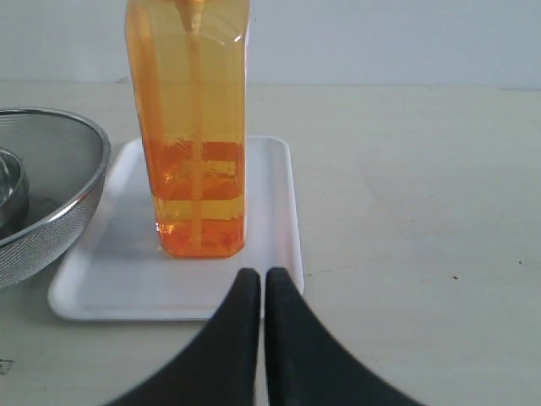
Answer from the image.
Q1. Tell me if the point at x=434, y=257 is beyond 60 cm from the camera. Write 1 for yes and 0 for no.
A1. 0

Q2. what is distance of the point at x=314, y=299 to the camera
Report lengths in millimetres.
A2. 332 mm

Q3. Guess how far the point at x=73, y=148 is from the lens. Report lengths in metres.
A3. 0.404 m

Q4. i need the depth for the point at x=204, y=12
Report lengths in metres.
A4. 0.254 m

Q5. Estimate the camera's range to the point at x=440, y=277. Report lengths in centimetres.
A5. 35.2 cm

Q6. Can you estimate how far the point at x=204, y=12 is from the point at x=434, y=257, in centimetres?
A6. 27.7 cm

